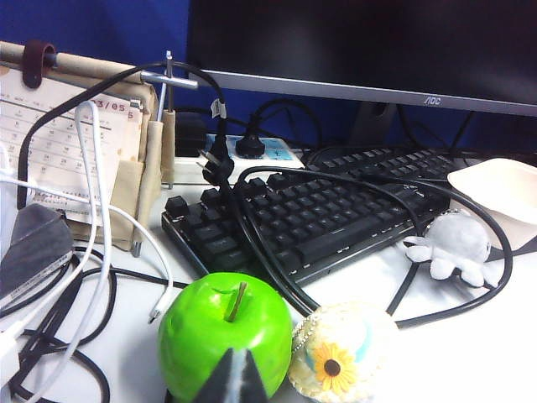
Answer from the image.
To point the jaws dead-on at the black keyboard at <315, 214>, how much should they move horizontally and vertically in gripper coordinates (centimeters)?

right by 4.7 centimeters; down by 12.2 centimeters

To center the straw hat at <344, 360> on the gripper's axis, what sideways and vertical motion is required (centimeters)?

right by 4.8 centimeters; down by 10.8 centimeters

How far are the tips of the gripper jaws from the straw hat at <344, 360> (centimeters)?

14.5 centimeters

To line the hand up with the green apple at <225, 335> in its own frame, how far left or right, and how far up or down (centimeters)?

left by 1.9 centimeters; down by 8.2 centimeters

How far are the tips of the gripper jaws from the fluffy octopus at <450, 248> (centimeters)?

31.2 centimeters

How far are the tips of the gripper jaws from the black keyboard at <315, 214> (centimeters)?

30.4 centimeters

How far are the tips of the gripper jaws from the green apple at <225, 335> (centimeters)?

11.6 centimeters

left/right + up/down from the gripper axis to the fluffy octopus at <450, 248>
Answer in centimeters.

right by 17.0 centimeters; down by 13.1 centimeters

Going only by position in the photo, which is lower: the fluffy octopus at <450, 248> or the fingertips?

the fingertips

